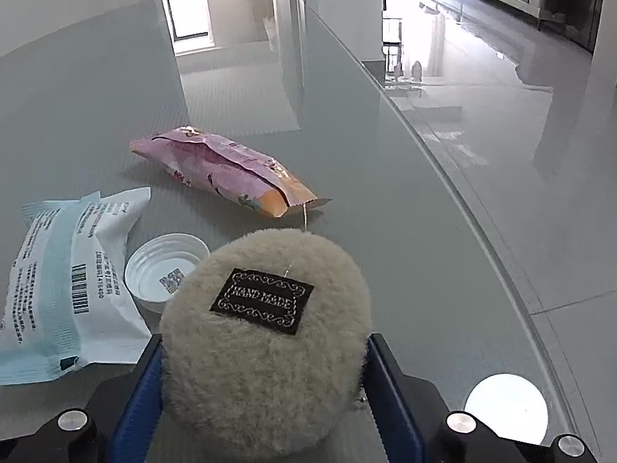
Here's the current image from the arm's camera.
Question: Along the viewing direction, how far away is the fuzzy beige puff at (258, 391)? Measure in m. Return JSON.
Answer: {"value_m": 0.093}

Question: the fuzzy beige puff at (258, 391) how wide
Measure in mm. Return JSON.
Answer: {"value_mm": 55}

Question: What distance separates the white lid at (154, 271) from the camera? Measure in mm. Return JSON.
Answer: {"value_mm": 179}

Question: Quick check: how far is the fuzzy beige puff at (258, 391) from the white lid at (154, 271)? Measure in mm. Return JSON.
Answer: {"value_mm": 103}

